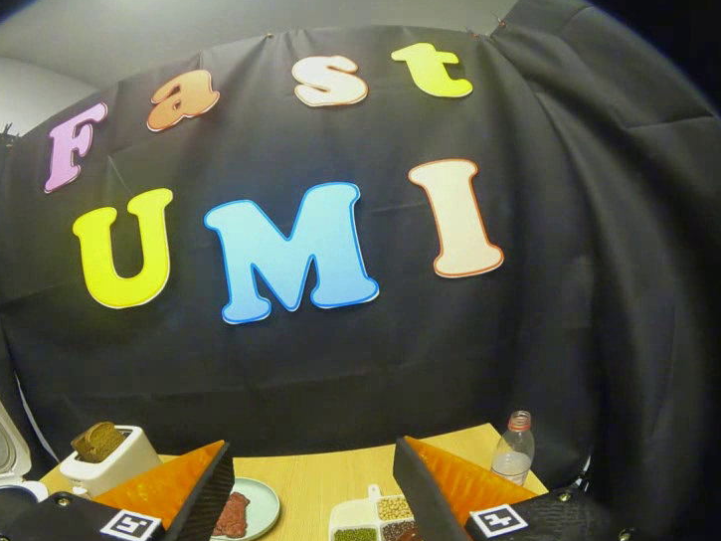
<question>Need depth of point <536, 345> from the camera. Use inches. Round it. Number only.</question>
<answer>26</answer>
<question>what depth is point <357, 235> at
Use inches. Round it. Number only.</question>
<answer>27</answer>
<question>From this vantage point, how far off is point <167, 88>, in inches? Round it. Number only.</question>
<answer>26</answer>
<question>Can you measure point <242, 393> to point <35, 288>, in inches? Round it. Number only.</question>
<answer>29</answer>
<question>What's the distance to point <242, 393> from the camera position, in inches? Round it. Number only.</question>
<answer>25</answer>
